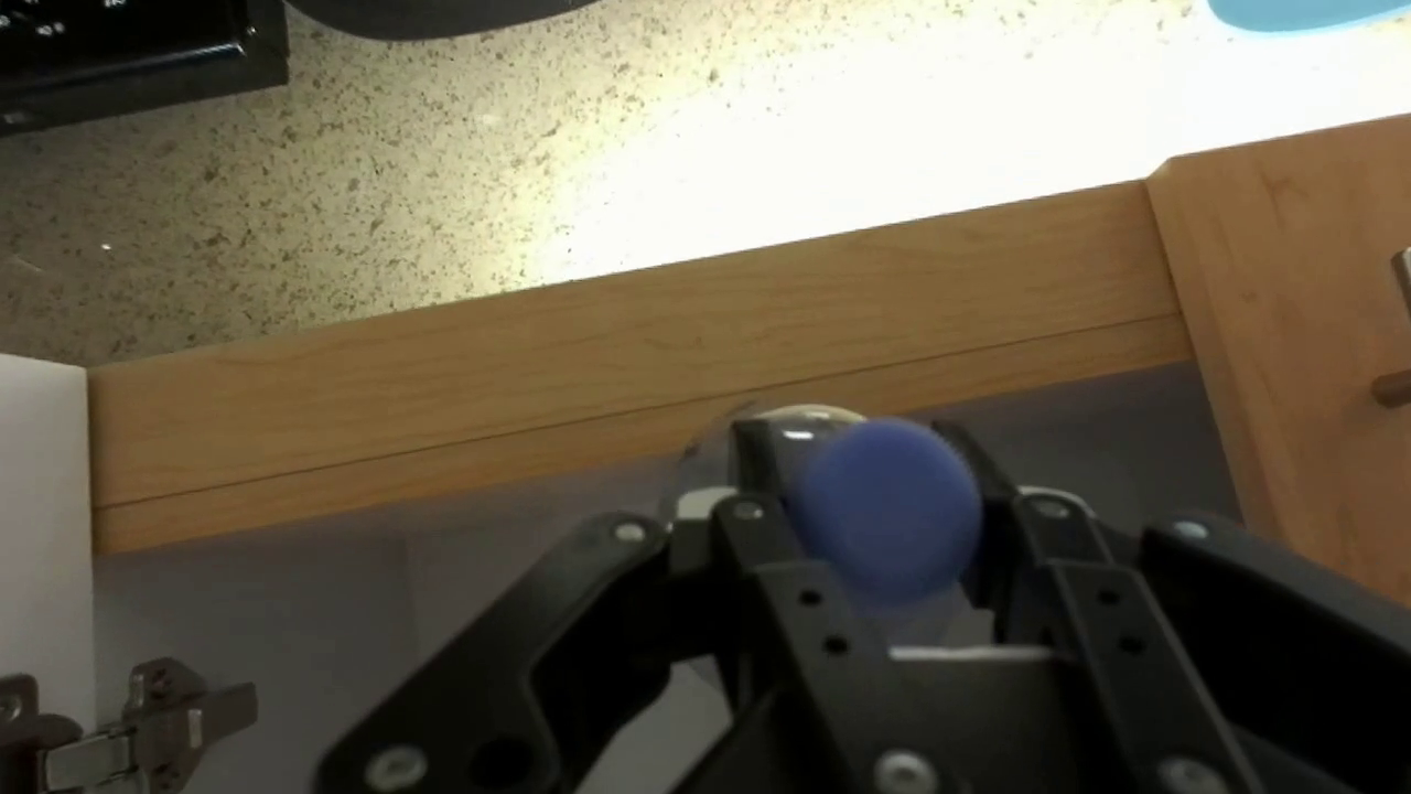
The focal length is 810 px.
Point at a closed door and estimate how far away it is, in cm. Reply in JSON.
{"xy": [1289, 331], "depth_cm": 25.5}
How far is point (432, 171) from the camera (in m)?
0.589
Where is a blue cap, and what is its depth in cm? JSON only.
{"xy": [887, 508], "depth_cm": 13.5}
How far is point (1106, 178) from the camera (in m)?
0.598
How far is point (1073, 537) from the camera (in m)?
0.120
